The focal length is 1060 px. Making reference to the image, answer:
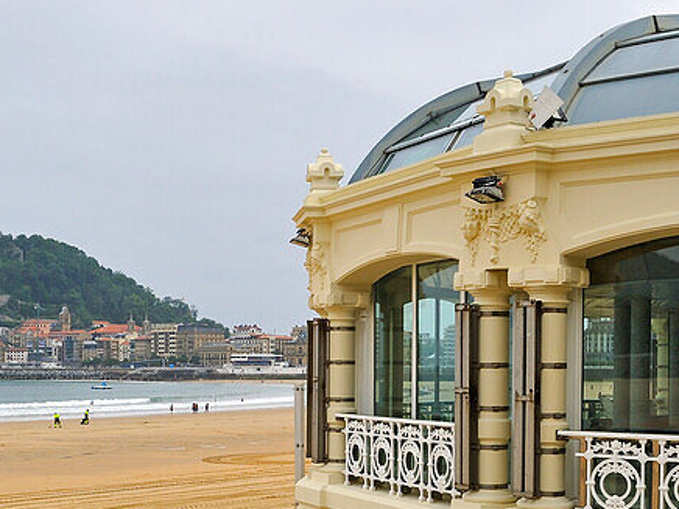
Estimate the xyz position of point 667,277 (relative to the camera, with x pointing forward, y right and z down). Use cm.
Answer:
(945, 275, 23)

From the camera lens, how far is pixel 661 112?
9.95 meters

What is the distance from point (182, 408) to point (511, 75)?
50776 millimetres

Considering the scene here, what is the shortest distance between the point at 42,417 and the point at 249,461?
23.3 metres

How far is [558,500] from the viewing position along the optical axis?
921 centimetres

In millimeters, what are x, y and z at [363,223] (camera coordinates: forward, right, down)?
(11608, 237, -315)

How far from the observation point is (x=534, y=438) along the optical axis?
30.3 ft

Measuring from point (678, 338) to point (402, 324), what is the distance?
3.30m

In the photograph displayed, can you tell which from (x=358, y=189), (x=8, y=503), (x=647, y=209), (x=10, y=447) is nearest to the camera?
(x=647, y=209)

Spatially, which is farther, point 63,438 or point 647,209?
point 63,438

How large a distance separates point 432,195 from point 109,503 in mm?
11329

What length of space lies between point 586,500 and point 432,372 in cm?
265

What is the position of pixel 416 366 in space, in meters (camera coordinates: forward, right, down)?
(11.53, 0.82, 1.22)

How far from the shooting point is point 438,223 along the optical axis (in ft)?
34.3

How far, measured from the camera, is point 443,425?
1007 centimetres

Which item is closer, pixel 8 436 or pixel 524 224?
pixel 524 224

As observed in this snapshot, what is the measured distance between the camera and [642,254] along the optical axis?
9.58 meters

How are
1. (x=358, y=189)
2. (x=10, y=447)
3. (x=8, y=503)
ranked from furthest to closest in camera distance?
(x=10, y=447), (x=8, y=503), (x=358, y=189)

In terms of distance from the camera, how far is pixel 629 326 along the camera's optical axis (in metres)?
9.62

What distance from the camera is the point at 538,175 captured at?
373 inches

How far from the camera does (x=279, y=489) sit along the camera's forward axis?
21.7m

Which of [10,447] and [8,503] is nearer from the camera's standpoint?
[8,503]

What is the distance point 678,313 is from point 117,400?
198ft
